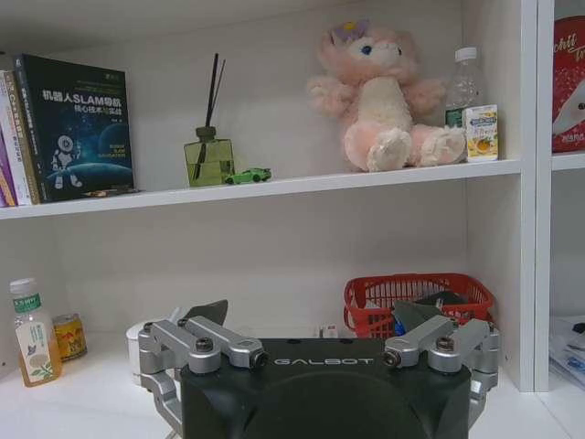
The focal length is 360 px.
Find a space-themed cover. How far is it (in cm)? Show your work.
Pixel: (78, 123)
Endpoints: (27, 129), (127, 118)
Size in the image = √((127 − 27)² + (129 − 118)²) = 101 px
Physical size ≈ 7.5 cm
Depth = focal length × physical size / size in the image = 360 × 7.5 / 101 = 26.7 cm
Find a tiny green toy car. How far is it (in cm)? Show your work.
Pixel: (249, 175)
Endpoints: (225, 178), (271, 173)
Size in the image = √((271 − 225)² + (178 − 173)²) = 46 px
Physical size ≈ 3.2 cm
Depth = focal length × physical size / size in the image = 360 × 3.2 / 46 = 25.0 cm
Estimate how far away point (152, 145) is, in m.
0.314
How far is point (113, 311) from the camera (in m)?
0.354
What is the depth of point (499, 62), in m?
0.208
